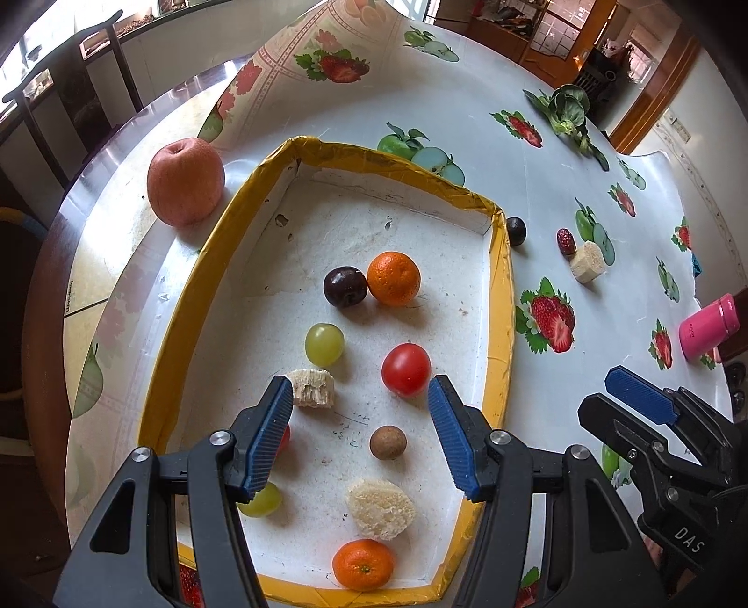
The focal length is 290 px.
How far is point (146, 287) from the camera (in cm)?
18.2
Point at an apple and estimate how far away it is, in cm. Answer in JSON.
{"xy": [185, 180], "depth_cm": 16.8}
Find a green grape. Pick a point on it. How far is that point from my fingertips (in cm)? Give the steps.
Where the fingertips would meet: pixel (359, 381), depth ≈ 13.1 cm
Green grape: pixel (323, 345), depth ≈ 16.6 cm
Forward = object depth - fingertip depth = 16.6 - 13.1 = 3.5 cm
Right of the fingertips ≈ -2.1 cm
Down from the fingertips ≈ -1.2 cm
Distance = √(forward² + right² + down²) = √(3.5² + (-2.1)² + (-1.2)²) = 4.3 cm
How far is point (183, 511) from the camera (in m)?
0.125
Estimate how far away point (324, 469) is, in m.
0.155
